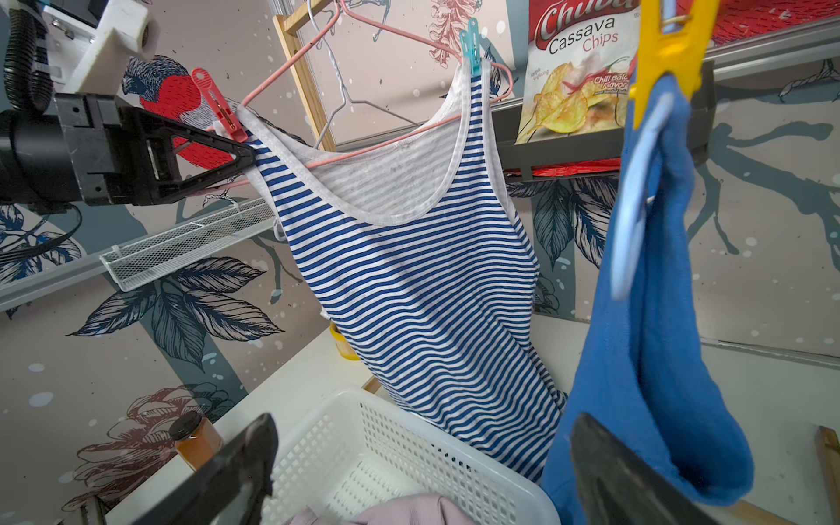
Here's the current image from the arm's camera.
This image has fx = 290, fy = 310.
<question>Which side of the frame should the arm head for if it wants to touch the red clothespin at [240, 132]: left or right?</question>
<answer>left</answer>
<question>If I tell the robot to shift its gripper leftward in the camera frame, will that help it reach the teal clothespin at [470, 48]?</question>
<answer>no</answer>
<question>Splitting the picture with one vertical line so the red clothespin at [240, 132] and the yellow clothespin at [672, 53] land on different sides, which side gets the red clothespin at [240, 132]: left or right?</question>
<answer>left</answer>
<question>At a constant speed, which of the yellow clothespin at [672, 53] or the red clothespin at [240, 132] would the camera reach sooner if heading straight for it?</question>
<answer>the yellow clothespin</answer>
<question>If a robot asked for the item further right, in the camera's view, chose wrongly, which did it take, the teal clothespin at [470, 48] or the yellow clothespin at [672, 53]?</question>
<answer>the teal clothespin</answer>
